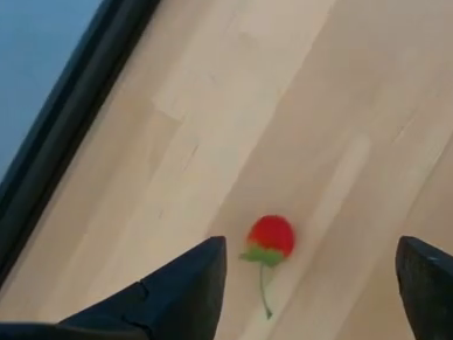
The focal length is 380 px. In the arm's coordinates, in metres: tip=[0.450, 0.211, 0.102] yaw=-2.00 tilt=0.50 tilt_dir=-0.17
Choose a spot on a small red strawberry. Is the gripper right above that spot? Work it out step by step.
Small red strawberry: pixel (271, 238)
Where the gripper would land: (323, 249)
Offset right in the picture ≈ -0.027 m
Offset up in the picture ≈ 0.005 m
Picture right, in the arm's axes = (cos(yaw), sin(yaw)) = (cos(-2.00), sin(-2.00)) = (-0.416, -0.909)
Picture up, in the arm's axes = (-sin(yaw), cos(yaw)) = (0.909, -0.416)
Move = offset right × picture right + offset up × picture up = -0.027 × (-0.416, -0.909) + 0.005 × (0.909, -0.416) = (0.016, 0.022) m
Goal = tip + move = (0.450, 0.211) + (0.016, 0.022) = (0.466, 0.233) m
Length of the move = √(0.016² + 0.022²) = 0.027 m
Lined up (within 0.02 m)? 0.027 ≥ 0.02, so no
